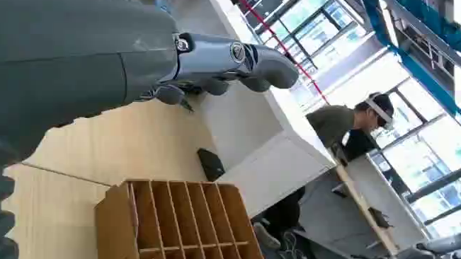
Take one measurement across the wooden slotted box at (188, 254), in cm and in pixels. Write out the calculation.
Physical size ≈ 21.5 cm
Edge pixels: (98, 254), (261, 254)
Size in pixels = 261 − 98 = 163 px
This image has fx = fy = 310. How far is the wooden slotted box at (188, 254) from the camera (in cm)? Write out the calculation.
Depth = focal length × physical size ÷ size in pixels = 310 × 21.5 ÷ 163 = 40.9 cm
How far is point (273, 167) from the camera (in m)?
0.57
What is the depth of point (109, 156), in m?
0.52
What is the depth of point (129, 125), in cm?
61.4
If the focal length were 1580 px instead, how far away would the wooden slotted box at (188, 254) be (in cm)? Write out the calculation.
Depth = focal length × physical size ÷ size in pixels = 1580 × 21.5 ÷ 163 = 208.4 cm
